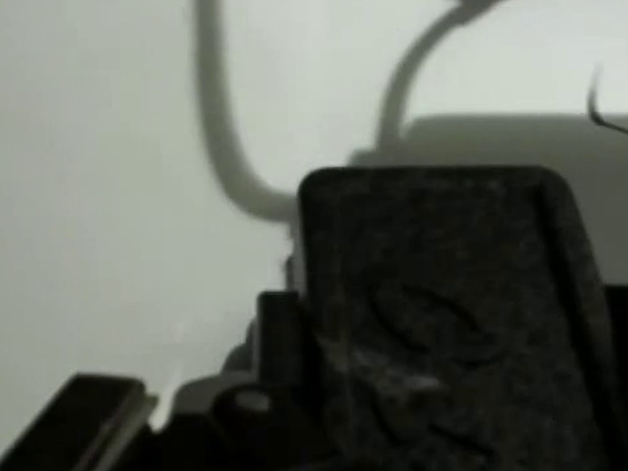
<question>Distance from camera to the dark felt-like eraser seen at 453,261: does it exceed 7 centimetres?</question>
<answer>yep</answer>
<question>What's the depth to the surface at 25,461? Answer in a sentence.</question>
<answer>The distance from the camera to the surface at 25,461 comes out to 10.6 centimetres.</answer>
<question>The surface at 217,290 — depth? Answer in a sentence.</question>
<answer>The camera is separated from the surface at 217,290 by 22.1 centimetres.</answer>
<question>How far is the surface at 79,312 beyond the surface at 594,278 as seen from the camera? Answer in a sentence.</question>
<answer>The offset in depth of the surface at 79,312 relative to the surface at 594,278 is 5.9 centimetres.</answer>
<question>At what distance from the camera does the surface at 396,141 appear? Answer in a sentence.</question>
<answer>Seen from the camera, the surface at 396,141 lies at a depth of 25.7 centimetres.</answer>
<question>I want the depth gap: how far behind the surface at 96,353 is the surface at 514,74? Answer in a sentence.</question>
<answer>The difference in camera distance, the surface at 514,74 minus the surface at 96,353, is 6.9 centimetres.</answer>
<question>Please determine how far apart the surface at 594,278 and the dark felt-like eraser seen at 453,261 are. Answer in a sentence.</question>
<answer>Measured in 3D, the distance from the surface at 594,278 to the dark felt-like eraser seen at 453,261 is 2.3 centimetres.</answer>
